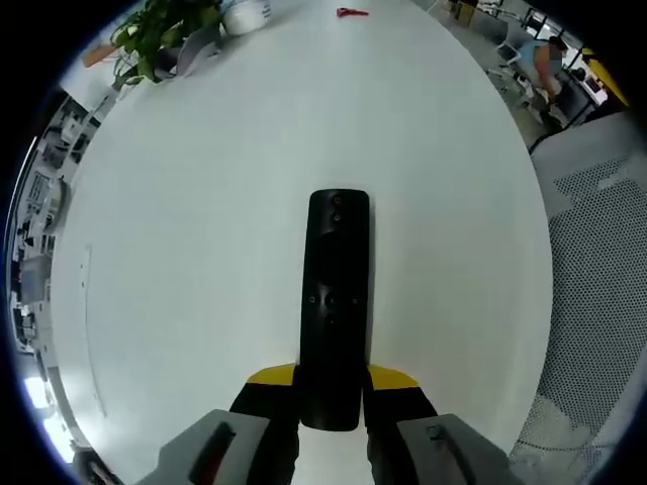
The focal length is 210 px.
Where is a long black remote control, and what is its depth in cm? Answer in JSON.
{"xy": [331, 369], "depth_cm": 10.2}
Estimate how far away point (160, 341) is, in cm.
13.2
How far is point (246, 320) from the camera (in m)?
0.13
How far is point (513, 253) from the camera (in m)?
0.13
